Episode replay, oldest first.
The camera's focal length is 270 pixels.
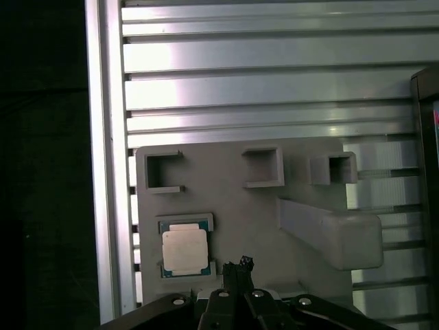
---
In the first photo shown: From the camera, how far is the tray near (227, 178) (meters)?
0.28 m
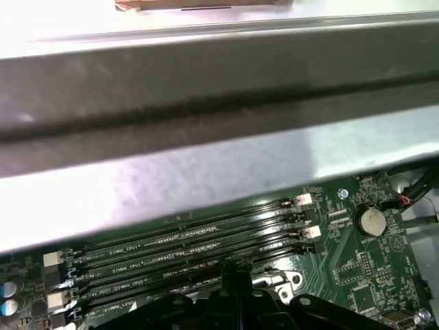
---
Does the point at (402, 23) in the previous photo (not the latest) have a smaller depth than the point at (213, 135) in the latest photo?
No
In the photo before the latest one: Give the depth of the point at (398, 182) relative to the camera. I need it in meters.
0.30 m
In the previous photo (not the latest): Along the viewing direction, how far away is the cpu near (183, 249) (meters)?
0.26 m
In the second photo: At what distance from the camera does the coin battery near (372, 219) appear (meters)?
0.19 m
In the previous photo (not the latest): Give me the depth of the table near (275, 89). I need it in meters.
0.29 m
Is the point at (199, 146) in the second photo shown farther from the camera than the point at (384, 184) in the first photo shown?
No
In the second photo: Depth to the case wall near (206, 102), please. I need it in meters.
0.03 m
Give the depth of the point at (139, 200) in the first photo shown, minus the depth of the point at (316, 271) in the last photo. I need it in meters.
0.09 m
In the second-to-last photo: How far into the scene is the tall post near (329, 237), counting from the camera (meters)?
0.15 m
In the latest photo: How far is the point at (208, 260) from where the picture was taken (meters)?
0.17 m
